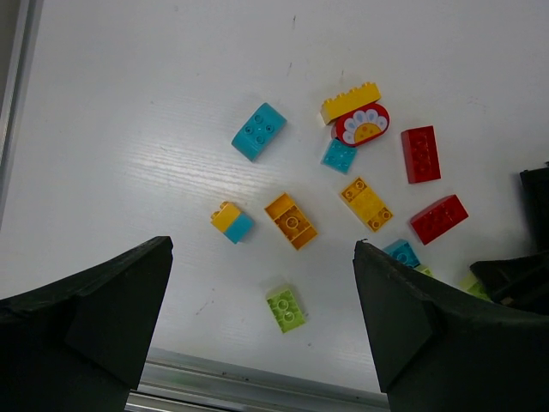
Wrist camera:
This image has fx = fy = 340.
How wide is the cyan brick at x=266, y=122, for grasping purposes?
[A] 5.3 cm [B] 3.3 cm
B
What's the straight distance from the cyan brick at x=266, y=122 over to the yellow brick at x=364, y=94?
[A] 11.7 cm [B] 5.8 cm
A
How far does the camera sit from the yellow brick at x=364, y=94?
[A] 58.4 cm [B] 38.0 cm
B
Depth estimate for the cyan brick at x=266, y=122, please.
[A] 5.3 cm [B] 19.5 cm [C] 10.2 cm [D] 37.3 cm
D
